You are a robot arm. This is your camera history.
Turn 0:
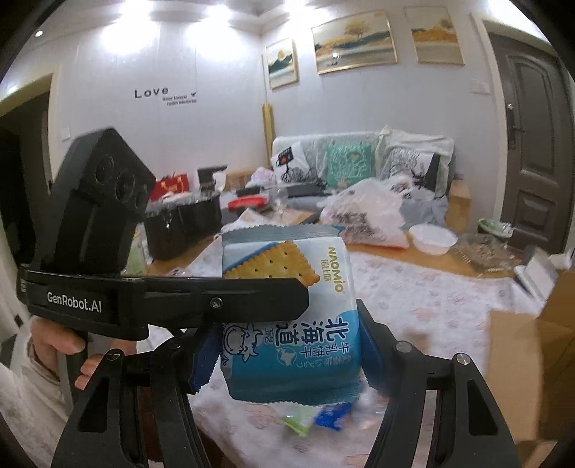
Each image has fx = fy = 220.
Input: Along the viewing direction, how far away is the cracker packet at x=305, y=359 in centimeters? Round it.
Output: about 9 cm
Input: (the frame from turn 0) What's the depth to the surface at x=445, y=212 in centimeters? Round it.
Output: about 102 cm
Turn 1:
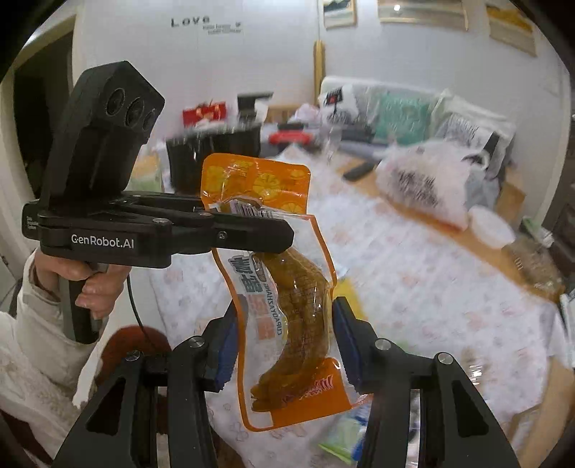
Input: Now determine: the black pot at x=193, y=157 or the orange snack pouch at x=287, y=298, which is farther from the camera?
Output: the black pot
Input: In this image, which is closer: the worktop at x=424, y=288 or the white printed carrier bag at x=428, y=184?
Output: the worktop
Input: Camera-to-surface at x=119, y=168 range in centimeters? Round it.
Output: about 12 cm
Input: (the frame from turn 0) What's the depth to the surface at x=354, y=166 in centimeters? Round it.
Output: about 159 cm
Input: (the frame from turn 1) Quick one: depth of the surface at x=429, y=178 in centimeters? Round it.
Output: about 35 cm
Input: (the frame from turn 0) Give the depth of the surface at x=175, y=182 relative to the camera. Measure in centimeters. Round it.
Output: about 163 cm
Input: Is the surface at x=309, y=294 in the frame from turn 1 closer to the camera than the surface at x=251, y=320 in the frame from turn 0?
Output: no
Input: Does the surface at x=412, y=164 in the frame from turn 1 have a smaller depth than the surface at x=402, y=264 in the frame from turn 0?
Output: yes
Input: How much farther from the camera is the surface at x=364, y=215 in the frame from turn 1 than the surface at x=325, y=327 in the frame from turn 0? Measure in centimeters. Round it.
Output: 32 cm
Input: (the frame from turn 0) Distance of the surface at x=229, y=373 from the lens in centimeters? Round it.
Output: about 9 cm
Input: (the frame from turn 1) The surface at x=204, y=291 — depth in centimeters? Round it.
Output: about 29 cm
